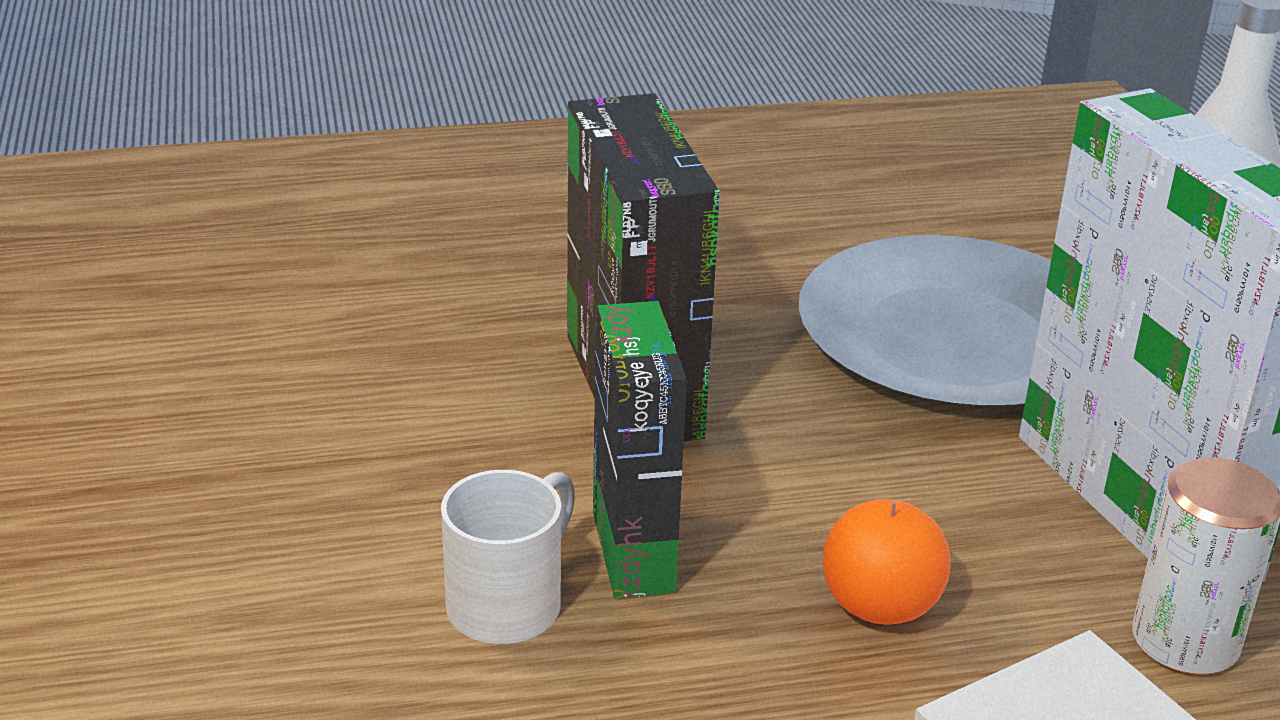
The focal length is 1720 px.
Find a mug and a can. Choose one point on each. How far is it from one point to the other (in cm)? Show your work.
Mug: pixel (508, 571), depth ≈ 102.3 cm
Can: pixel (1206, 565), depth ≈ 99.8 cm
Gap across the image ≈ 40.8 cm
Depth gap = 102.3 − 99.8 = 2.5 cm
Straight-line distance = √(gap across the image² + depth gap²) = √(40.8² + 2.5²) = 40.9 cm
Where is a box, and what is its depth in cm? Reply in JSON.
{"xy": [641, 232], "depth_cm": 112.8}
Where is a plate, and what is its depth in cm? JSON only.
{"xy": [931, 315], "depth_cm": 138.1}
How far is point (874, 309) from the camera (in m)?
1.386
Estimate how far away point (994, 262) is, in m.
1.431
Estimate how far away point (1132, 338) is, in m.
1.105
